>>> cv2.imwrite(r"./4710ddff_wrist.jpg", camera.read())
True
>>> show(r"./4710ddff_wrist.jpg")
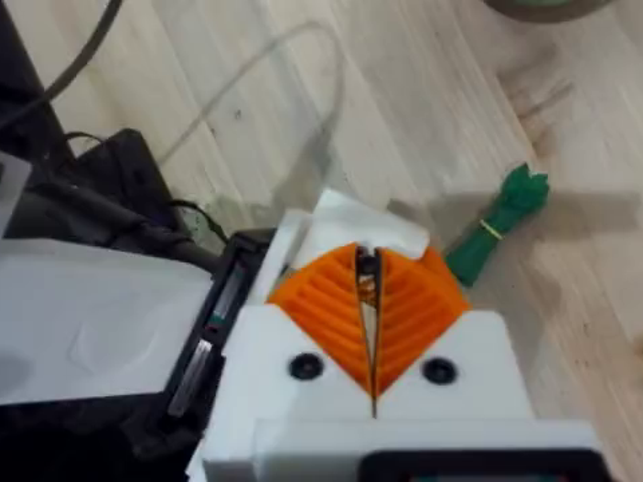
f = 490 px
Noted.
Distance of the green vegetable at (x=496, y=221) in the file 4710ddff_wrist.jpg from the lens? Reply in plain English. 0.347 m, roughly.
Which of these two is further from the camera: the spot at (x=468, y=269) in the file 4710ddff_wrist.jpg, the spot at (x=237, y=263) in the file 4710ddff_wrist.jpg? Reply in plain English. The spot at (x=468, y=269) in the file 4710ddff_wrist.jpg lies farther out.
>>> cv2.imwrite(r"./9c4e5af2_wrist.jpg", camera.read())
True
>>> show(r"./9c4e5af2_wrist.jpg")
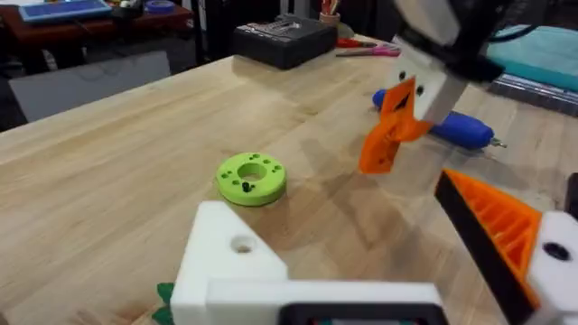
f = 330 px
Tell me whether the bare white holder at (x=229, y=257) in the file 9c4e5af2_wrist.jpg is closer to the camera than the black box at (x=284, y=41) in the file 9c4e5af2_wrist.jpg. Yes.
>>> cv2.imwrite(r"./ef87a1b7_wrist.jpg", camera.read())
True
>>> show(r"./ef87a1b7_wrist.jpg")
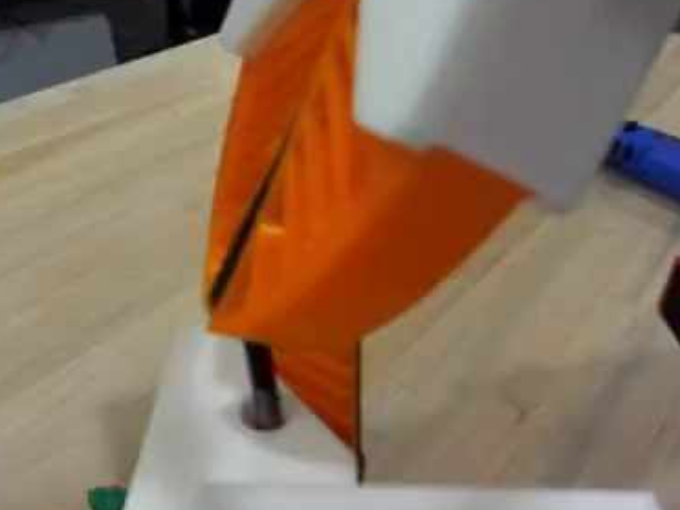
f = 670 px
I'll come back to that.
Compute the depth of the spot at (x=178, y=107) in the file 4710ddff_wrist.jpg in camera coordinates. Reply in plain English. 0.436 m, roughly.
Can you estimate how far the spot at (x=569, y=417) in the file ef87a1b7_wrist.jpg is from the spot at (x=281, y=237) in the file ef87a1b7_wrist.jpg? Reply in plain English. roughly 0.288 m
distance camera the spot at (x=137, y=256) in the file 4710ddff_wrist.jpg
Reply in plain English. 0.197 m.
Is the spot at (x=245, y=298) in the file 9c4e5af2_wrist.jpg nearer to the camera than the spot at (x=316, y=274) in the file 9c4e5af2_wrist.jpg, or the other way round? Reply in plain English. The spot at (x=245, y=298) in the file 9c4e5af2_wrist.jpg is nearer.
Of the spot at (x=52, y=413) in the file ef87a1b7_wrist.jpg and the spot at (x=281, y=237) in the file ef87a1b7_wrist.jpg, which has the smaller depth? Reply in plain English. Looks like the spot at (x=281, y=237) in the file ef87a1b7_wrist.jpg.
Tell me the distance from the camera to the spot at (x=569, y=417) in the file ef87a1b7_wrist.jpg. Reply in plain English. It's about 0.363 m away.
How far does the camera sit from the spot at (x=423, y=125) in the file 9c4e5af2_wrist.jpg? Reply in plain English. Looks like 0.350 m.
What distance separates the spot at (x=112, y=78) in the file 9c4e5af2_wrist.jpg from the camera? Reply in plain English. Looks like 1.433 m.
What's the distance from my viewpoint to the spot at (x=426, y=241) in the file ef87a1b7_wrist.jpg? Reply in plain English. I'd say 0.108 m.
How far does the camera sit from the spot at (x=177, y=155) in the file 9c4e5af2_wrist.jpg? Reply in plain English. Approximately 0.473 m.
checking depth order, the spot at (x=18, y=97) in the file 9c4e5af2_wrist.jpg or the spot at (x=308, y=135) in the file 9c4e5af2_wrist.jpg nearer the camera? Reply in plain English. The spot at (x=308, y=135) in the file 9c4e5af2_wrist.jpg, I think.
